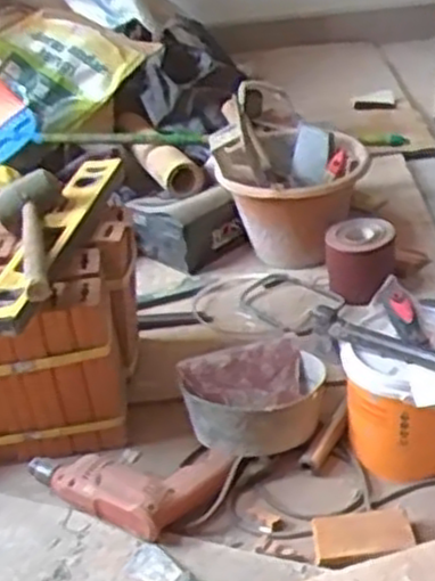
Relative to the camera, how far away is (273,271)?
1460 mm

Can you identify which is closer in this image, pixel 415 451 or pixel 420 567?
pixel 420 567

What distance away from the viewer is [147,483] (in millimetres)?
993

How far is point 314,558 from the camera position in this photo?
0.931 meters

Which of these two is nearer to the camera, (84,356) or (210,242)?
(84,356)

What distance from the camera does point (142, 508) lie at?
3.141 feet

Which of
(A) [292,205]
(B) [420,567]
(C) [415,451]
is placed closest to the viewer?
(B) [420,567]

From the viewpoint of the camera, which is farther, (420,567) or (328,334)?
(328,334)

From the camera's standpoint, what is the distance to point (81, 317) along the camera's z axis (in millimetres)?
1039

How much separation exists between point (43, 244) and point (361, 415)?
44.6 centimetres

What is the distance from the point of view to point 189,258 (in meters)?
1.511

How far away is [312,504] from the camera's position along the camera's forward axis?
1.007 meters

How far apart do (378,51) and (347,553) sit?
1.735 m

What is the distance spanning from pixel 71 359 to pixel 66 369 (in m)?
0.017

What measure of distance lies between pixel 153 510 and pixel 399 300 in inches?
15.44

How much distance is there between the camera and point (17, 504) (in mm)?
1040

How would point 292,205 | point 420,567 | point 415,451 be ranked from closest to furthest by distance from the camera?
1. point 420,567
2. point 415,451
3. point 292,205

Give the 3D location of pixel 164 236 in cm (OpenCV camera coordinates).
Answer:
(-9.2, -9.1, 151.5)

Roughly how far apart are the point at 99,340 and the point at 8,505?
23.6cm

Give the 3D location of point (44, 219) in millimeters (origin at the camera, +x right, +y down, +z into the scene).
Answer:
(-224, -89, 1132)

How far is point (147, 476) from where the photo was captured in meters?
1.011

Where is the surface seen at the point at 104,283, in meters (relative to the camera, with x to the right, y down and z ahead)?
(-0.145, -0.007, 1.100)

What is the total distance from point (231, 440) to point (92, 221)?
348mm
